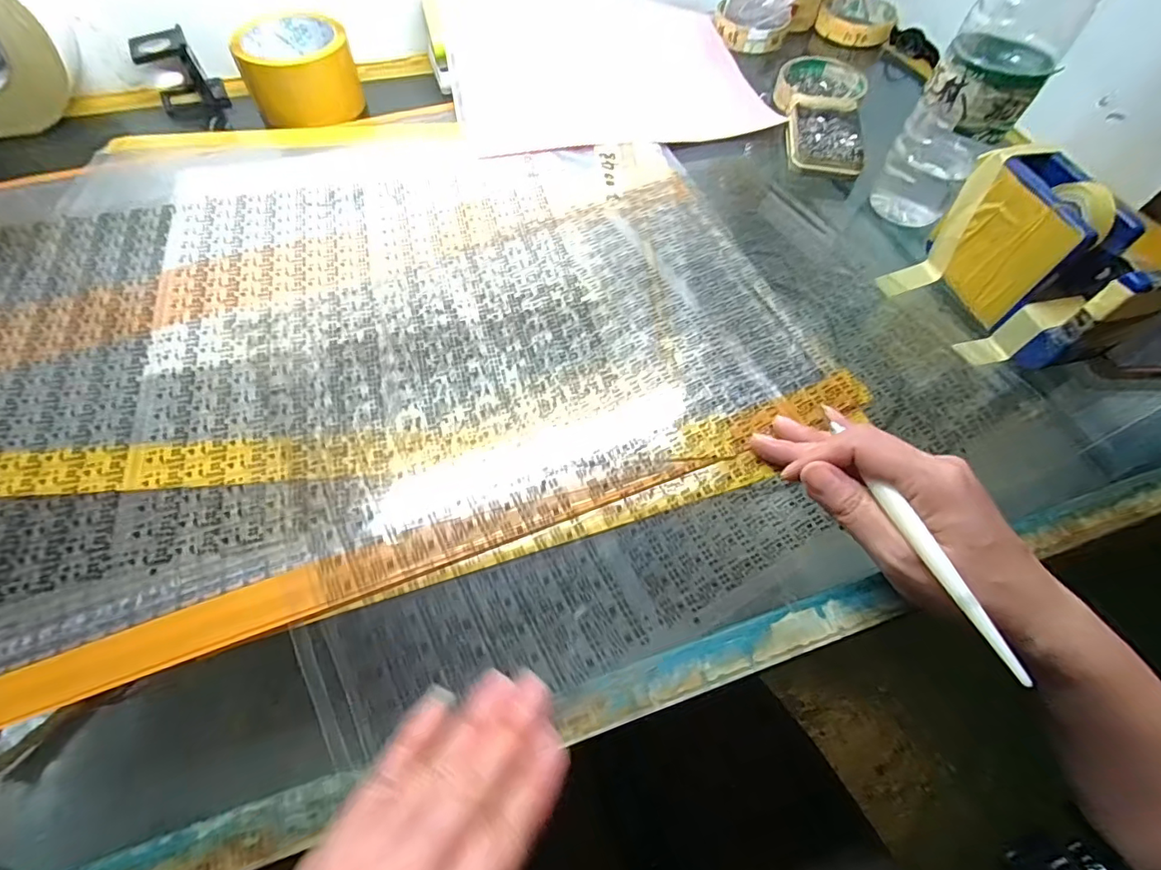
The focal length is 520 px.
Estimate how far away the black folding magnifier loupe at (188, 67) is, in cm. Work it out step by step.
Edges: (158, 31), (214, 115)
Real size ≈ 9.3 cm
Size in the image = √((214 - 158)² + (115 - 31)²) = 101 px
Distance = focal length × real size / size in the image = 520 × 9.3 / 101 = 47.9 cm
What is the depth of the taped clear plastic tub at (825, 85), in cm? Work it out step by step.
Edges: (773, 86), (867, 79)
Real size ≈ 9.3 cm
Size in the image = √((867 - 773)² + (86 - 79)²) = 94 px
Distance = focal length × real size / size in the image = 520 × 9.3 / 94 = 51.4 cm
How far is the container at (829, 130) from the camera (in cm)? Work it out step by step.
Edges: (824, 97), (825, 174)
Real size ≈ 7.0 cm
Size in the image = √((825 - 824)² + (174 - 97)²) = 77 px
Distance = focal length × real size / size in the image = 520 × 7.0 / 77 = 47.3 cm
